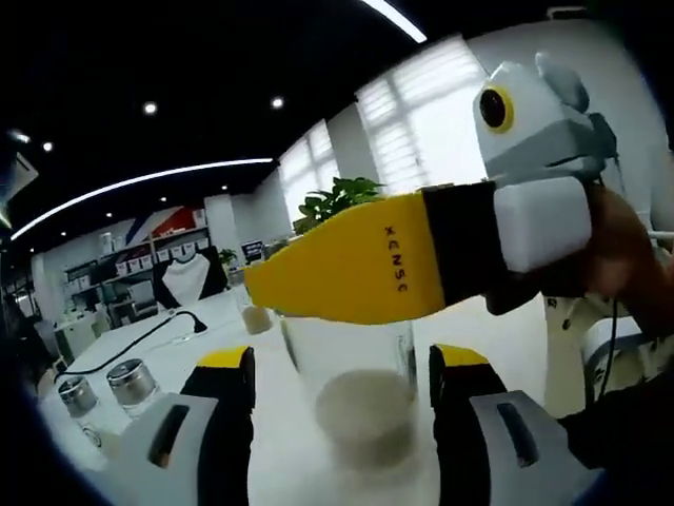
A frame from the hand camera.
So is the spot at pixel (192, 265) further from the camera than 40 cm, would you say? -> yep
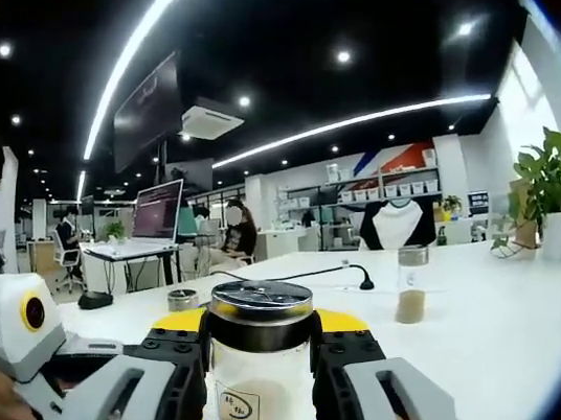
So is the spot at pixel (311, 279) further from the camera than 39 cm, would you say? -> yep
